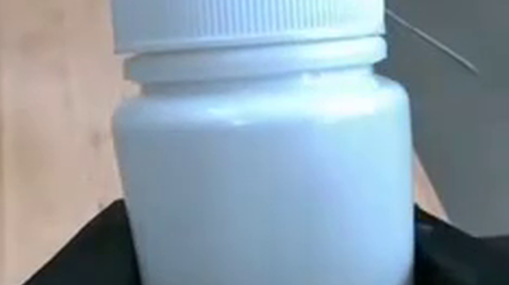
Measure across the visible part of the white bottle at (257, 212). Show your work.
Real size ≈ 3.4 cm
Edge pixels: (132, 222), (412, 201)
Apparent size = sqrt((412 - 132)^2 + (222 - 201)^2) = 281 px
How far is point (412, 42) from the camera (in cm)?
155.1
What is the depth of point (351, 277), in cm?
8.0
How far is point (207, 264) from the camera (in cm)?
8.0
